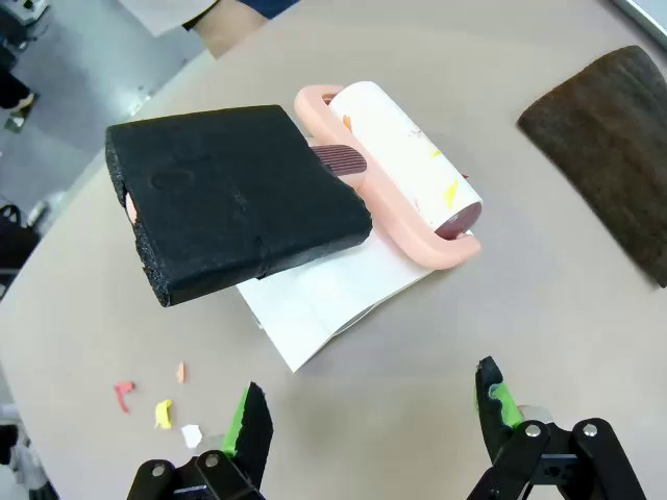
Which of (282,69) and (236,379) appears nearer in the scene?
(236,379)

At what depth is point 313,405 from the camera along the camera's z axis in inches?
9.28

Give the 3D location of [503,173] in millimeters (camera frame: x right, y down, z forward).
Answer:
(118, -57, 239)

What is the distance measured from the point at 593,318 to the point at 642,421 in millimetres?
95

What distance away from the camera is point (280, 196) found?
0.141 meters

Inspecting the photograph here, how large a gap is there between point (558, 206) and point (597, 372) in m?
0.118

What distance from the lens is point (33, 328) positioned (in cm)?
29.4

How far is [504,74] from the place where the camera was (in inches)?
9.90

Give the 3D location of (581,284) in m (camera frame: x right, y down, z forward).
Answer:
(0.166, 0.020, 0.216)

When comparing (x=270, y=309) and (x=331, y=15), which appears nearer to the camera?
(x=270, y=309)

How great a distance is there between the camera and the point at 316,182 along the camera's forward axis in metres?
0.152

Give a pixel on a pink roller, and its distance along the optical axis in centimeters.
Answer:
(401,156), 19.5 centimeters

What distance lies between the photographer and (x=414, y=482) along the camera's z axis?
214 mm

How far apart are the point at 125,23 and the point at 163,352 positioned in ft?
5.671

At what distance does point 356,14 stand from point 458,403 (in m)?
0.319

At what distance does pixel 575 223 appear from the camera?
22.4 centimetres

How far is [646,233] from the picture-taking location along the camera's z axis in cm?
20.1

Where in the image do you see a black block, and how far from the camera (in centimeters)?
(230, 199), 13.1 centimeters

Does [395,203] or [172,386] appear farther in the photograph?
[172,386]
